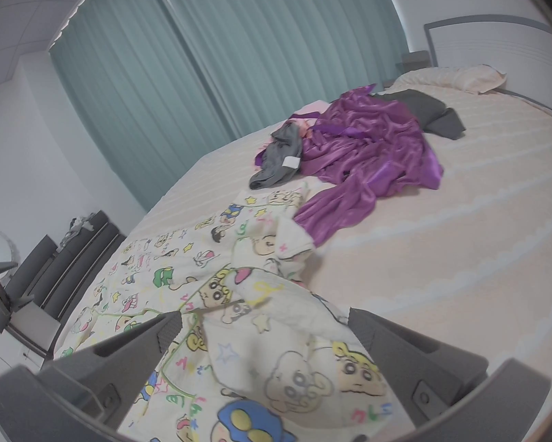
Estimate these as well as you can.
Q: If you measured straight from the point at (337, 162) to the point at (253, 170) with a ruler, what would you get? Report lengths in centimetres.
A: About 27.1 centimetres, straight-line.
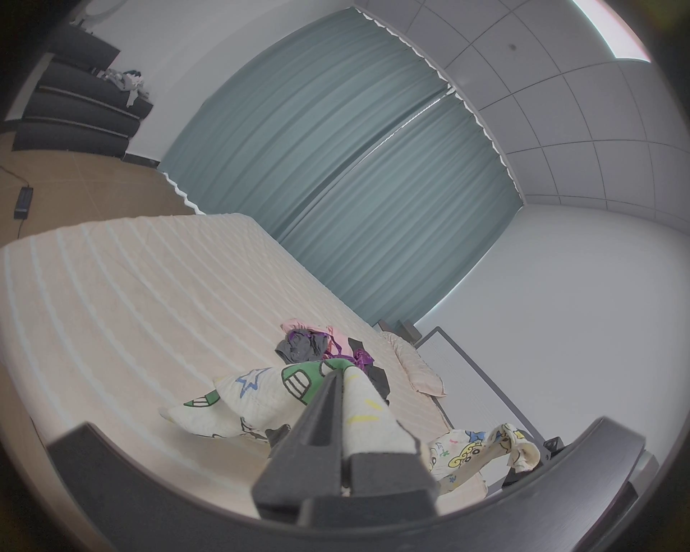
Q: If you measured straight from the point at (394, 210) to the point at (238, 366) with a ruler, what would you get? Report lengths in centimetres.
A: About 172.6 centimetres, straight-line.
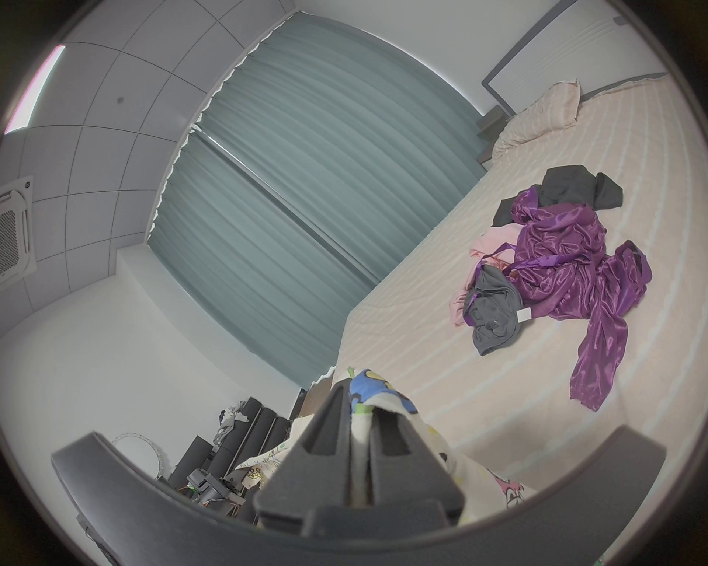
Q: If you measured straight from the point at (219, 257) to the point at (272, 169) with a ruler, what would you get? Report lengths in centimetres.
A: About 103.3 centimetres, straight-line.
